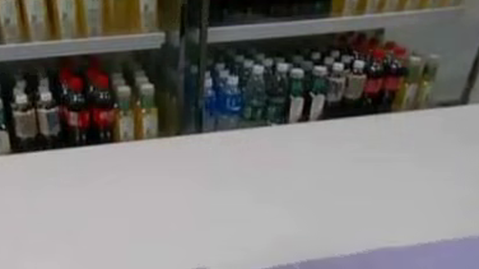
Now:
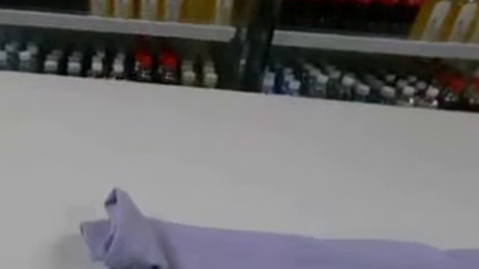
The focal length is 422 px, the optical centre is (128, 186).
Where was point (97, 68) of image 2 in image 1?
[21, 100]
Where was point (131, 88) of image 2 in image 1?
[122, 153]
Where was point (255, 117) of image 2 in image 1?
[293, 165]
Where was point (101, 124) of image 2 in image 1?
[113, 228]
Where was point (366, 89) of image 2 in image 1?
[300, 72]
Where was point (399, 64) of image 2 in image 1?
[319, 40]
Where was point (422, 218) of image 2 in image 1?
out of view
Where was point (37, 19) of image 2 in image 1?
out of view
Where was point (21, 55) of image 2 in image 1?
out of view
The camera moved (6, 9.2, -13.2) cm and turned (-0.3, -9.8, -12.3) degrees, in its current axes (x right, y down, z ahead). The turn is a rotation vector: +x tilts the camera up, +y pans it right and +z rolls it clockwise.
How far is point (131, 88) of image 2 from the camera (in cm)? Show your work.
In image 1: (122, 153)
Lens distortion: small
Corrected for the turn = (122, 153) rotated by (0.3, 9.8, 12.3) degrees = (202, 158)
Parallax in x = 202 - 131 = 71 px
Pixels from centre = 202 - 128 = 74 px
Depth = (focal length * move right - pixels from centre * move ahead) / parallax = (422 * 6 - 74 * (-13.2)) / 71 = (2532 - (-976.8)) / 71 = 3508.8 / 71 = 49.4 cm
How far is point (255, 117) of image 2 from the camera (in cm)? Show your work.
In image 1: (293, 165)
Lens distortion: small
Corrected for the turn = (293, 165) rotated by (0.3, 9.8, 12.3) degrees = (384, 208)
Parallax in x = 384 - 255 = 129 px
Pixels from centre = 384 - 128 = 256 px
Depth = (focal length * move right - pixels from centre * move ahead) / parallax = (422 * 6 - 256 * (-13.2)) / 129 = (2532 - (-3379.2)) / 129 = 5911.2 / 129 = 45.8 cm
